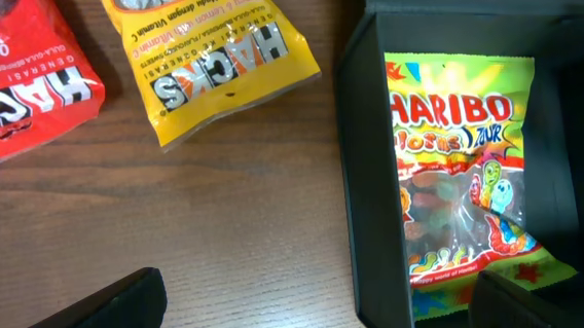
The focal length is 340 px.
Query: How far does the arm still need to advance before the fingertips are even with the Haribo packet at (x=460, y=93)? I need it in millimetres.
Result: 169 millimetres
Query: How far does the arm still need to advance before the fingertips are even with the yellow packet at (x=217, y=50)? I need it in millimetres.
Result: 150 millimetres
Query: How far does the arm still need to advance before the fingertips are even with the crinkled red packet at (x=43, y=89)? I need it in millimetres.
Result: 115 millimetres
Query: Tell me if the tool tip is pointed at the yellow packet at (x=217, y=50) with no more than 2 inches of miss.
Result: Nope
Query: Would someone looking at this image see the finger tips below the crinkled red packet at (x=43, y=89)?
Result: Yep
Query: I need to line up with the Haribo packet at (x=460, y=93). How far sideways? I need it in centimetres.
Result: Right: 10.5 centimetres
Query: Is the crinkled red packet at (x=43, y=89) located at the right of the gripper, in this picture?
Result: Nope
